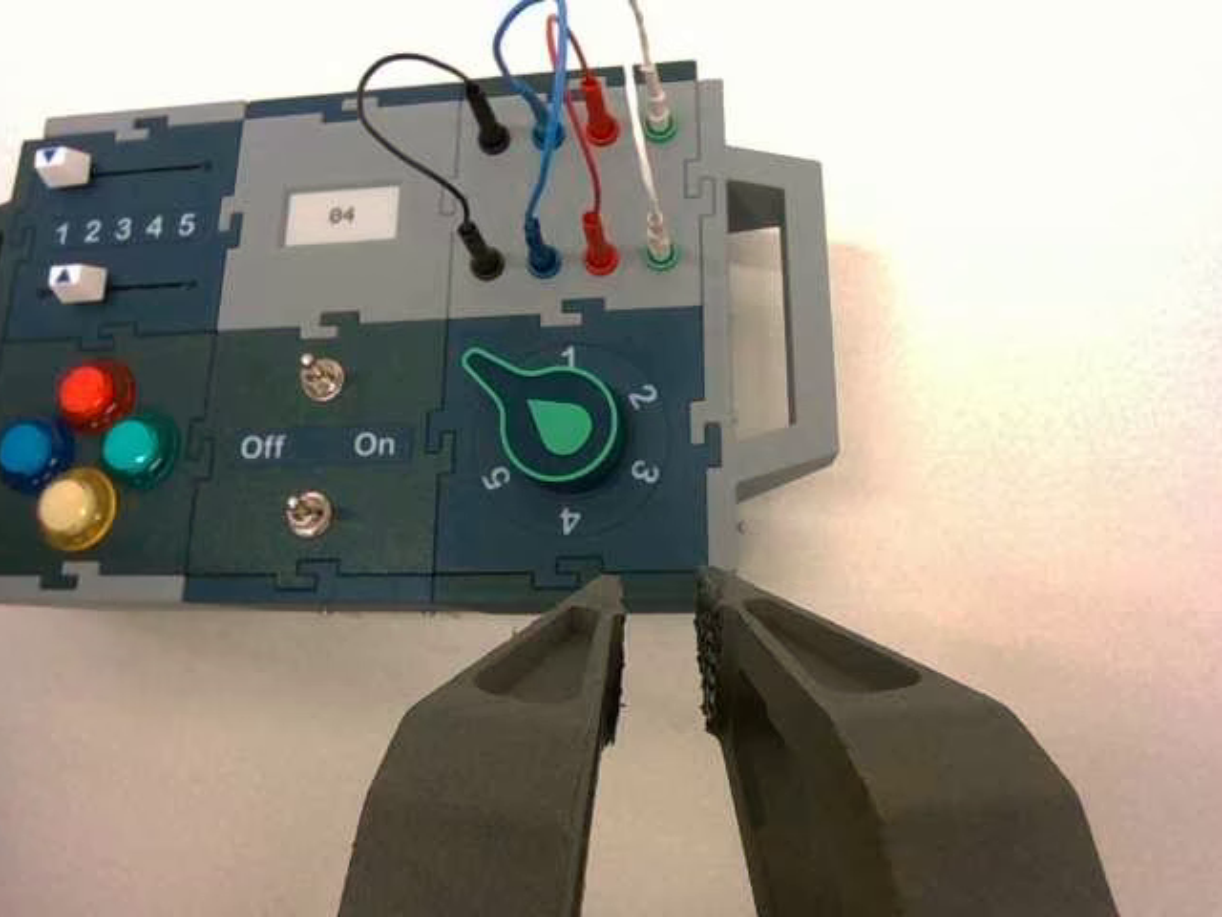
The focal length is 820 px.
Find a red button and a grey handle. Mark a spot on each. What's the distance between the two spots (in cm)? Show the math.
Red button: at (96, 386), depth: about 32.4 cm
Grey handle: at (776, 195), depth: about 32.2 cm
Difference in the image plane: about 28.3 cm
Depth difference = 32.4 - 32.2 = 0.2 cm
Straight-line distance = sqrt(difference in the image plane^2 + depth difference^2) = sqrt(28.3^2 + 0.2^2) = 28.3 cm
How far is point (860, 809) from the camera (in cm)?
7.2
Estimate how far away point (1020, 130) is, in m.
0.401
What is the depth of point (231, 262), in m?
0.341
